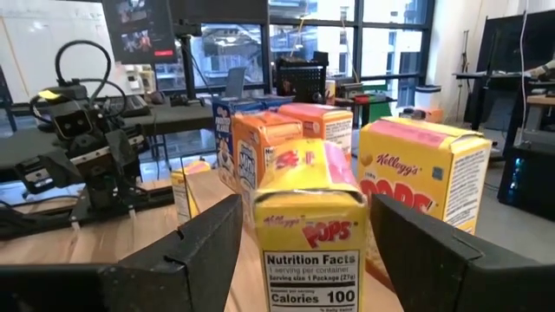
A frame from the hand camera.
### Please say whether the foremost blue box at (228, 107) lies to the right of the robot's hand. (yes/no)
no

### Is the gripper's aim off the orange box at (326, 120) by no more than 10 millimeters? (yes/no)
no

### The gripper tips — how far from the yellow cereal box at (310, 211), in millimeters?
about 14 millimeters

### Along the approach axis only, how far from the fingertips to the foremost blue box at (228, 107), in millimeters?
about 262 millimeters

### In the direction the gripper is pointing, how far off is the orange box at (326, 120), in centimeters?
about 15.9 centimeters

